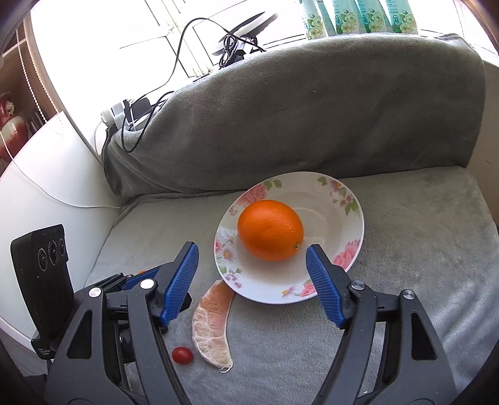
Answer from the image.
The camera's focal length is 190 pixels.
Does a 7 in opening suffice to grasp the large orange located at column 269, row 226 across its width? yes
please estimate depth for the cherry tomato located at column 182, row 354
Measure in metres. 0.148 m
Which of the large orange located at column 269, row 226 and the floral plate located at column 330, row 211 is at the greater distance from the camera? the floral plate
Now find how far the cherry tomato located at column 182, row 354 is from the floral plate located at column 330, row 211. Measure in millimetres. 240 mm
